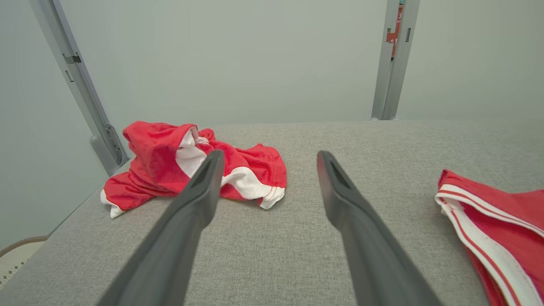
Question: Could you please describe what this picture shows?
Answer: Two pieces of red and white fabric lie on a grey surface in front of pale panels, with a gripper's two dark fingers reaching into view.

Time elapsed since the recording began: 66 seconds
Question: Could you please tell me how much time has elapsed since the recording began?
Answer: 66 seconds have elapsed since the recording began.

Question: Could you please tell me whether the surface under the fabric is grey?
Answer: Yes, it is grey.

Question: In three-dimensional space, how far apart are the point at 259,120 and the point at 408,12? (in m) Number only.
Answer: 0.512

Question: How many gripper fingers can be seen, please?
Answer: There are two gripper fingers in view.

